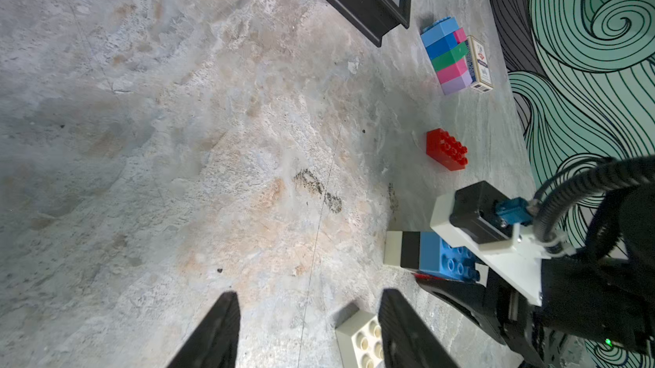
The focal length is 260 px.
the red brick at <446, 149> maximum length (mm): 70
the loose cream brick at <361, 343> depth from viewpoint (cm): 19.9
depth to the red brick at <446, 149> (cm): 34.5
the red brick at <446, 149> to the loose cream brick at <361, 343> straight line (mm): 245
